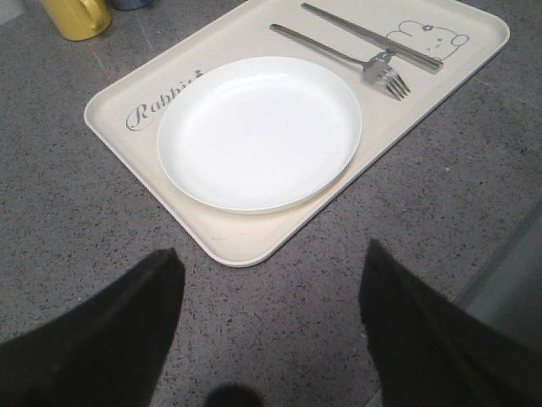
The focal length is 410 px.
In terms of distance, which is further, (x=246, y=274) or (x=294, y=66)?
(x=294, y=66)

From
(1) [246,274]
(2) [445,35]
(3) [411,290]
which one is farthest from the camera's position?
(2) [445,35]

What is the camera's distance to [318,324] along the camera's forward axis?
284 millimetres

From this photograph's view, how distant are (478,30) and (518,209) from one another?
21.7 cm

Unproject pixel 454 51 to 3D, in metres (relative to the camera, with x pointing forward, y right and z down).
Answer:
(0.422, 0.184, -0.134)

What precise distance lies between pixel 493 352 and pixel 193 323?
254mm

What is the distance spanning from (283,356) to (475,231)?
0.546 ft

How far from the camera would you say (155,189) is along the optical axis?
36.4 centimetres

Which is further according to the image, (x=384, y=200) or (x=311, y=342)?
(x=384, y=200)

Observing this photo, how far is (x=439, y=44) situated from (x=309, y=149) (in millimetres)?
191

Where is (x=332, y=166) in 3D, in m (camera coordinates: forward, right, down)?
(0.349, 0.051, -0.015)

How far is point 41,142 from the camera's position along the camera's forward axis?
1.396 feet

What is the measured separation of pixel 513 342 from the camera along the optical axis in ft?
0.242

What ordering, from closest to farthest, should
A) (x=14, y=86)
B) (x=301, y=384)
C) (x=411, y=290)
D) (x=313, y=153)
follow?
(x=411, y=290) < (x=301, y=384) < (x=313, y=153) < (x=14, y=86)

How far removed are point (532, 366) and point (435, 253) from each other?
25.0 cm

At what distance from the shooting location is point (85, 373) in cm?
7.1

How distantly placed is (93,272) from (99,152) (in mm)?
129

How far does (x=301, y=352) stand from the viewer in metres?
0.275

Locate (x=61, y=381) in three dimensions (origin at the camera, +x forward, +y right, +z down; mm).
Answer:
(65, -33, 30)

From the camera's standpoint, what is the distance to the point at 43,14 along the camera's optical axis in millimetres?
576

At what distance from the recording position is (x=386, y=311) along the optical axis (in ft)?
0.323

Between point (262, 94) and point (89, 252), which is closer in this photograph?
point (89, 252)

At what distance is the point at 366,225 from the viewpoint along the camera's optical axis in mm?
323
